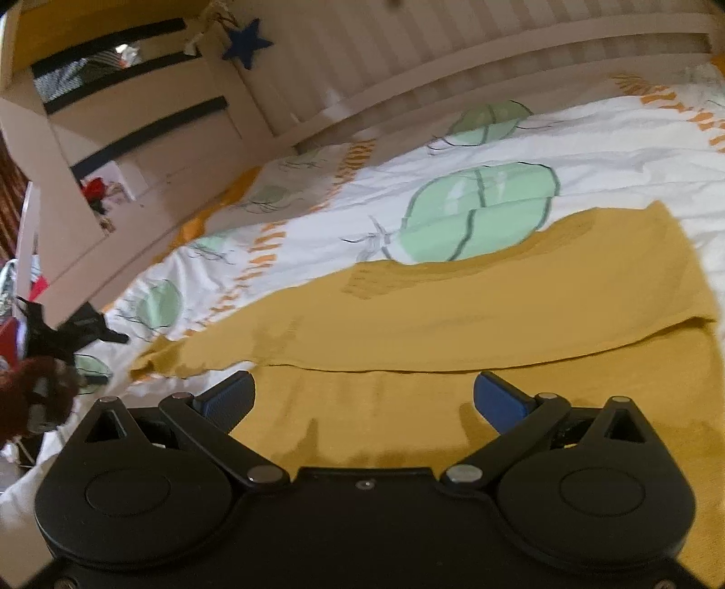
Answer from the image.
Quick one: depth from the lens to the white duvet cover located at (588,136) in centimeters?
40.0
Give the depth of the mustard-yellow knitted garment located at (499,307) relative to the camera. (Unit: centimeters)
24.0
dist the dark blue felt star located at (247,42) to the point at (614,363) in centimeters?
159.3
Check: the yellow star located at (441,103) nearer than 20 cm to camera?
No yellow star in view
